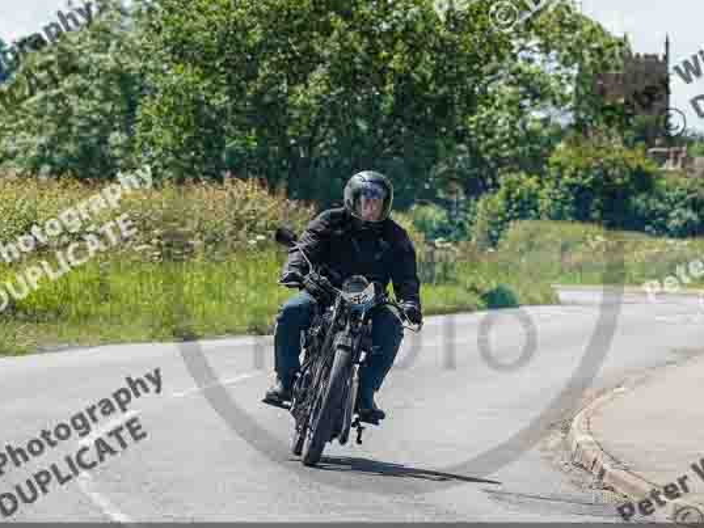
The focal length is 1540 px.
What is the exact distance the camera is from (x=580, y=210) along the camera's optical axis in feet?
250

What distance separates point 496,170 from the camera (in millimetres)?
71510

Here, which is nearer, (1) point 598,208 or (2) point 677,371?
(2) point 677,371

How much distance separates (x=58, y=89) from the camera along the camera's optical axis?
2660 inches

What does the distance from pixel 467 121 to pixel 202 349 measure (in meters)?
23.2

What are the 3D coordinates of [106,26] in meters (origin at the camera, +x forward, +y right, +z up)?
(67.37, -10.65, 10.32)

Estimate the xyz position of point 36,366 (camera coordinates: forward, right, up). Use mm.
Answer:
(18836, -3829, -1239)

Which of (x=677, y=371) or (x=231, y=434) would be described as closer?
(x=231, y=434)

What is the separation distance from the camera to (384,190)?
10846 millimetres

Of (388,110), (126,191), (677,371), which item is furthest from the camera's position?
(388,110)

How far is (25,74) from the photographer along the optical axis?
240ft

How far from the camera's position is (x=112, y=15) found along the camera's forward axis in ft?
226

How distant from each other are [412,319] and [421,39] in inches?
1247

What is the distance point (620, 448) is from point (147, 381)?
6.61 m

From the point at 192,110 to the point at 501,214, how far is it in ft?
113

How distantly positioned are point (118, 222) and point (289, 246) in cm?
1829

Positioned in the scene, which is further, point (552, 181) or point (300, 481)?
point (552, 181)

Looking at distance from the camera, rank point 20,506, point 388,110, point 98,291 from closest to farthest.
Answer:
point 20,506 < point 98,291 < point 388,110

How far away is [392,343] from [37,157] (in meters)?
58.5

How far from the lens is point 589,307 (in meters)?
38.9

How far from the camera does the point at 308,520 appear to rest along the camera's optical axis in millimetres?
8839

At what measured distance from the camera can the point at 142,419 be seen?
44.9 feet

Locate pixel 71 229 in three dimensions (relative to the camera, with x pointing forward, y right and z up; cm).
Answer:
(2811, -508, 62)
